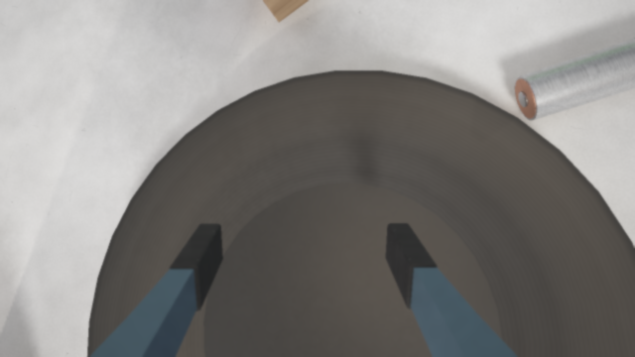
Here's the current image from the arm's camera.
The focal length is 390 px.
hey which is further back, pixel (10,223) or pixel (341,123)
Pixel (10,223) is deeper.
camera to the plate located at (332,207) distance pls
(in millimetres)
The plate located at (332,207) sits about 194 mm away.
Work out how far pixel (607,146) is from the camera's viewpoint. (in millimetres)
Looks like 176 mm.
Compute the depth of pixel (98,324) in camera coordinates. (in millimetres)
The depth is 191 mm.
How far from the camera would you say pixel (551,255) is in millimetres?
Roughly 161 mm.
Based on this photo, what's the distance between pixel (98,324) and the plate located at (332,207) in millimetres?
That's roughly 128 mm.
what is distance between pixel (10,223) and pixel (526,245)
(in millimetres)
Close to 288 mm.
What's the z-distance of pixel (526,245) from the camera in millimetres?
I'd estimate 166 mm.
